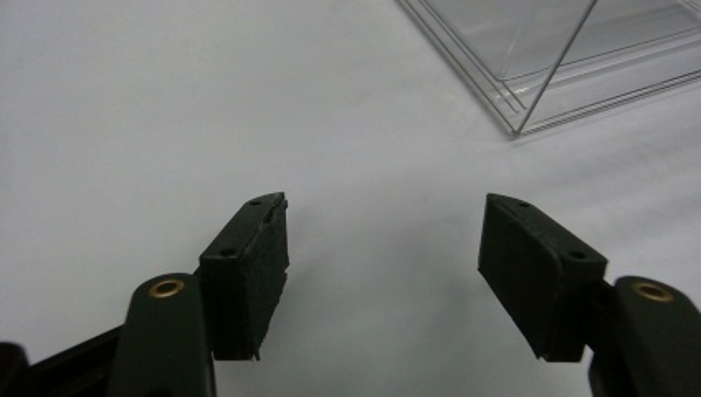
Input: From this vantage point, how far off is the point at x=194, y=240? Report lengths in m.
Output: Close to 0.124 meters.
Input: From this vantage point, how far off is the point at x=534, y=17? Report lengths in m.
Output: Close to 0.196 meters.
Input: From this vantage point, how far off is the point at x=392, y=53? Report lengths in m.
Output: Close to 0.177 meters.
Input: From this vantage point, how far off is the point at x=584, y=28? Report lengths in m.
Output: Close to 0.191 meters.
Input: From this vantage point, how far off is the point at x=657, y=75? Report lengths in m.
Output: Close to 0.172 meters.
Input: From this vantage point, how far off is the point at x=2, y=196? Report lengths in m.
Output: Close to 0.133 meters.
